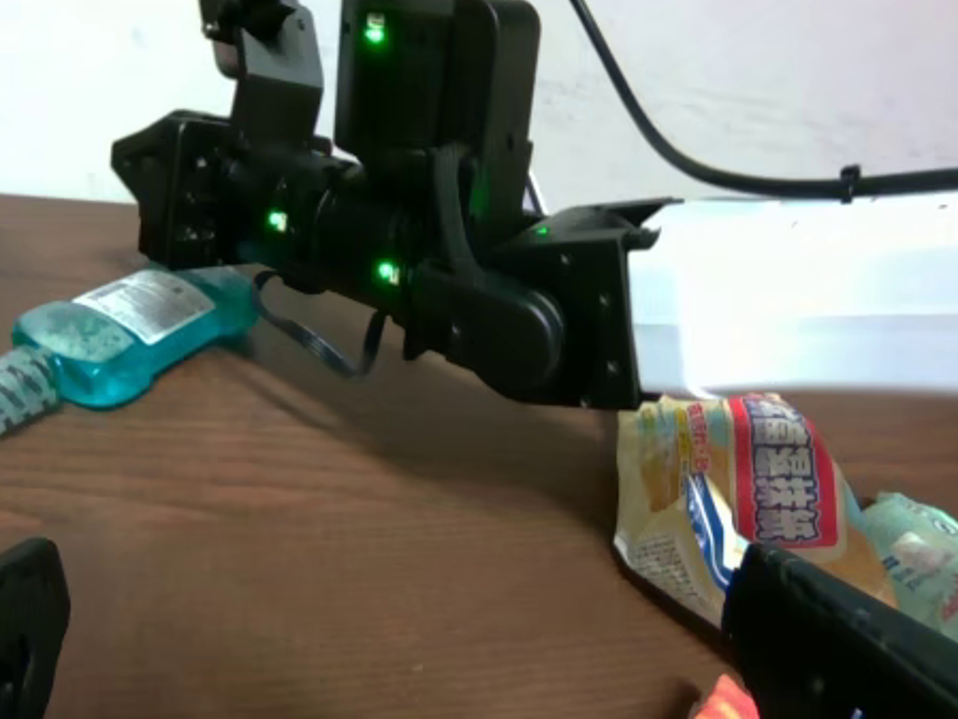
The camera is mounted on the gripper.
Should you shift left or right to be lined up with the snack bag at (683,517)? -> Hmm, right.
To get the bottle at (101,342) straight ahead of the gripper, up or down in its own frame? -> Move down.
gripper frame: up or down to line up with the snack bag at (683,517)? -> Shift down.
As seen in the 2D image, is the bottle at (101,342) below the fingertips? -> No.
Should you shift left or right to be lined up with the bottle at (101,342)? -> Hmm, left.
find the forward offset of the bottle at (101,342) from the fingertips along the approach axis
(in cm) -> 24.7 centimeters along the approach axis.
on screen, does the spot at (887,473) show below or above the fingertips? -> The spot at (887,473) appears above the fingertips in the picture.
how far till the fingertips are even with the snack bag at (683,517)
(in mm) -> 158 millimeters or so.
